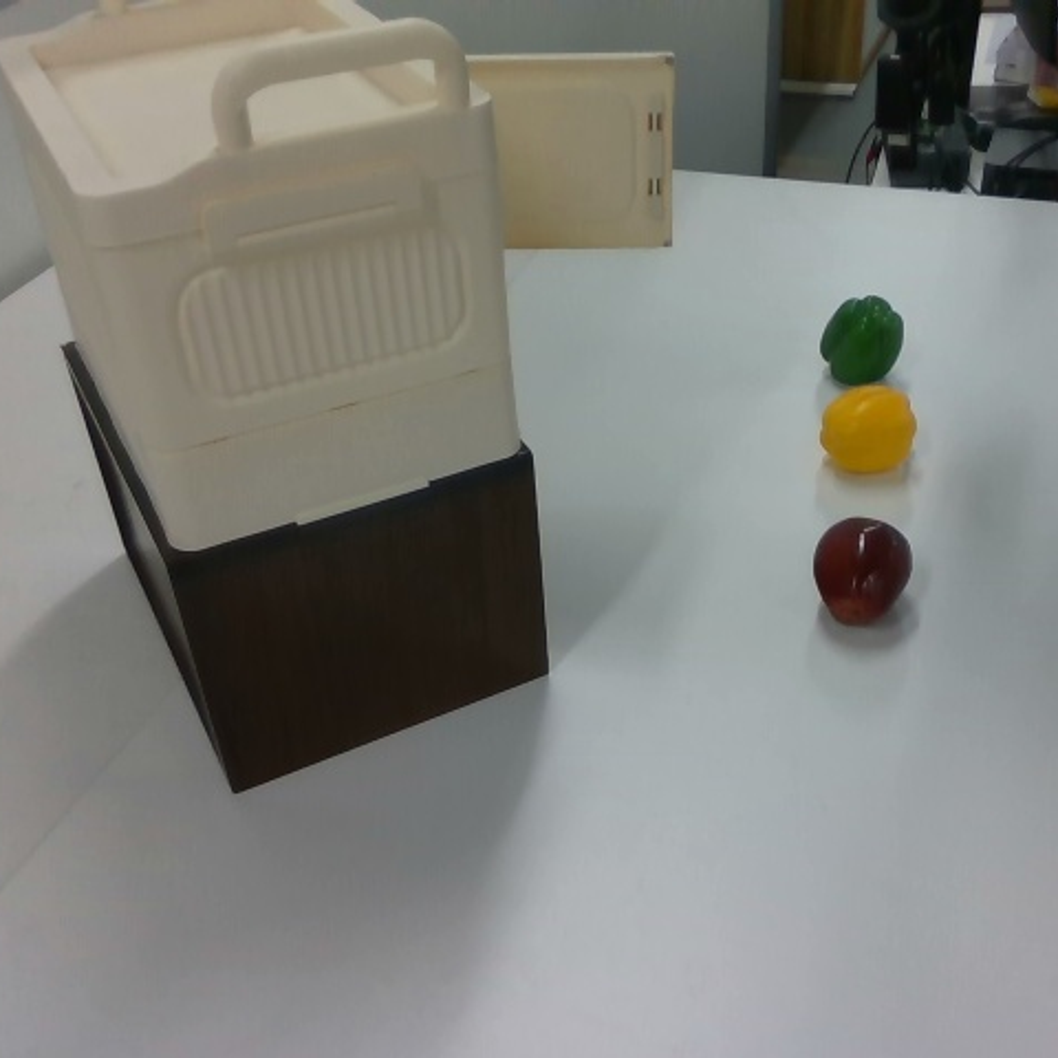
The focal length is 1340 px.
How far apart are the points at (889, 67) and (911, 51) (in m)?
0.031
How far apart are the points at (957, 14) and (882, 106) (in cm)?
9.1
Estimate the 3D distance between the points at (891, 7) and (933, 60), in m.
0.058
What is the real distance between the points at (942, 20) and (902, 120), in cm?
8.1
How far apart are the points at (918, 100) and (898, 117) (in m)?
0.026
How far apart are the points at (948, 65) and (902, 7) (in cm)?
9.8
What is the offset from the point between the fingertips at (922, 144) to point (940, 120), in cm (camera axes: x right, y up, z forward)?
2.2, 2.9, 2.4
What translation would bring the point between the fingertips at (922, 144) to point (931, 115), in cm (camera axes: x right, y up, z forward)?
1.4, 3.3, 2.6
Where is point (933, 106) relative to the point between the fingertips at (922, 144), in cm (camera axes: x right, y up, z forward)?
1.5, 3.9, 2.0
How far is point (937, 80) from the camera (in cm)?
119.3
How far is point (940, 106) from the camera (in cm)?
120.6
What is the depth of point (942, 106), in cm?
120.5
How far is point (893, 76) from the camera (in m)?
1.090
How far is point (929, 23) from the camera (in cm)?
108.5
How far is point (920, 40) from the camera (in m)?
1.098
